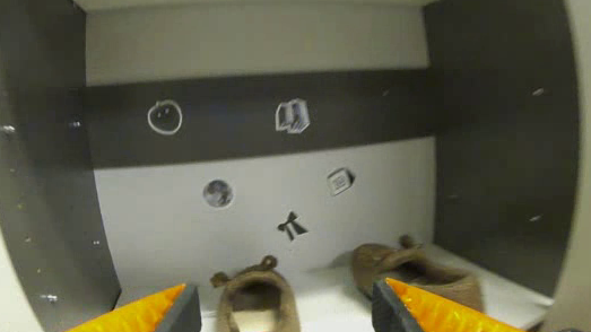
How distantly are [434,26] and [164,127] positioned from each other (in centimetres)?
40.4

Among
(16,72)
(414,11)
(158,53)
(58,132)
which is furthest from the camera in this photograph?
(414,11)

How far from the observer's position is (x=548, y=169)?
0.322m

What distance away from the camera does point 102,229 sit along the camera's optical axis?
41.4 cm

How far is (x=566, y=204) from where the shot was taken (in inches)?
11.80

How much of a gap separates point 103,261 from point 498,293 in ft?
1.617

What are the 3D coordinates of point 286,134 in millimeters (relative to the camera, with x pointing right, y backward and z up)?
(-11, -458, 45)

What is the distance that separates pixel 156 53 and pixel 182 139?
4.99 inches

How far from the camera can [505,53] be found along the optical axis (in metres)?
0.350

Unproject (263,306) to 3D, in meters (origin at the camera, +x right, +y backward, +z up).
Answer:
(-0.032, -0.366, -0.175)

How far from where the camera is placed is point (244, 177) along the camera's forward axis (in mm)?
456

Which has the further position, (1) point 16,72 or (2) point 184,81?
(2) point 184,81

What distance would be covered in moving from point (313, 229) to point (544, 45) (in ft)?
1.267

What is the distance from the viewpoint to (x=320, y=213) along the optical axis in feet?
1.603

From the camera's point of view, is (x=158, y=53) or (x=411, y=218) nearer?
(x=158, y=53)

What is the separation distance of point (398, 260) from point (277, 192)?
7.17 inches

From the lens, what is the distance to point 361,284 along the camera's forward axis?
43.3cm

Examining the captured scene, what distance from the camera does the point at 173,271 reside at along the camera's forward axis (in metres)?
0.458

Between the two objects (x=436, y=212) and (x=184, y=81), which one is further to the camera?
(x=436, y=212)

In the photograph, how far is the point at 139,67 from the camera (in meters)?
0.401

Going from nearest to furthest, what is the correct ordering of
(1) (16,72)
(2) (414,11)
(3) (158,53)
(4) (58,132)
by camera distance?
(1) (16,72) → (4) (58,132) → (3) (158,53) → (2) (414,11)

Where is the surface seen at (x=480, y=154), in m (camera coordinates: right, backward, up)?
(0.240, -0.426, 0.011)

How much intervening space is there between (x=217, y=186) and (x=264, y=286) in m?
0.154
